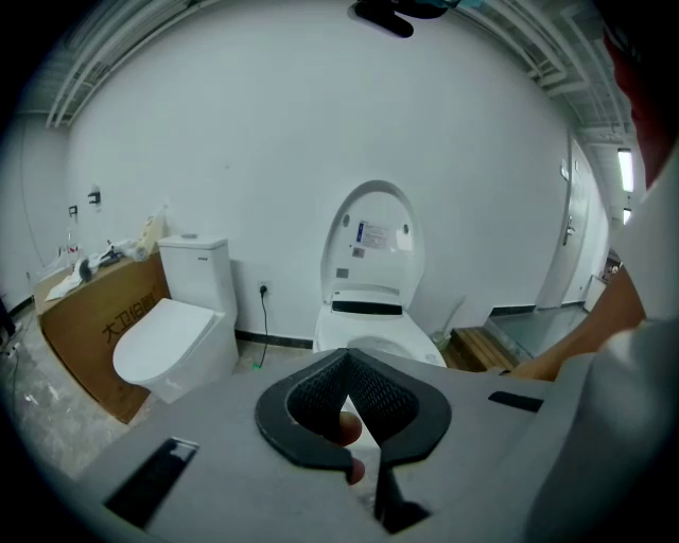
> depth from camera for the spot at pixel (397, 321)
A) 351 mm B) 626 mm
B)
> depth from camera for the spot at pixel (411, 249)
A) 353 mm B) 1288 mm C) 674 mm
C)
> depth from camera for the spot at pixel (302, 156)
A) 1444 mm B) 936 mm C) 393 mm D) 606 mm
D)
